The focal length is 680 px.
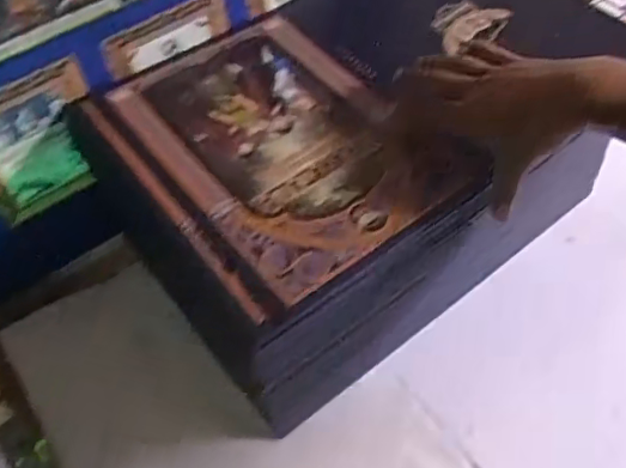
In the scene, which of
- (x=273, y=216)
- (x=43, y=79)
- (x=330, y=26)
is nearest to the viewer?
(x=273, y=216)

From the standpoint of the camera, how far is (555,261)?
2.397 ft

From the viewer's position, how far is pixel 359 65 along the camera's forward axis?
0.657 metres

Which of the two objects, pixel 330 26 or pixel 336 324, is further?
pixel 330 26

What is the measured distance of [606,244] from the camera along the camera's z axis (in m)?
0.728

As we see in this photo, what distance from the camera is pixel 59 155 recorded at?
0.664 m

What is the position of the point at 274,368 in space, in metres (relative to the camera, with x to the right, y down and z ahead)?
(-0.030, 0.106, 0.545)

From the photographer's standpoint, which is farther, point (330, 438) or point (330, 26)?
point (330, 26)

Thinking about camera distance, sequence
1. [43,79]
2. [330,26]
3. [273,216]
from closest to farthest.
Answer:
[273,216]
[43,79]
[330,26]

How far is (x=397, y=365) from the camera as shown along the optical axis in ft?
2.226

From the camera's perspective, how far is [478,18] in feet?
2.193

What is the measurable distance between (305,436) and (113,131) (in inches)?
12.68

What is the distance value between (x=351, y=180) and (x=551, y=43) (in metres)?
0.257

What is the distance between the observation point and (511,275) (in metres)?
0.730

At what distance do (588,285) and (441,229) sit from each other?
0.804ft

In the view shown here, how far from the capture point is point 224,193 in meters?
0.561

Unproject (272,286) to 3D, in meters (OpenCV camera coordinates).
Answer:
(-0.030, 0.039, 0.511)

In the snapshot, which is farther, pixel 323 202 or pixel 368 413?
pixel 368 413

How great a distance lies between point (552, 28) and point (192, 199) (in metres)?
0.379

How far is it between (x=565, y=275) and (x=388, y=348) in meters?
0.213

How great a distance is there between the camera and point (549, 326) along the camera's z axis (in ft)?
2.299

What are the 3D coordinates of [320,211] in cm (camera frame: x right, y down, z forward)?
(0.6, -1.8, 55.0)

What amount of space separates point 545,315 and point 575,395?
0.094 metres
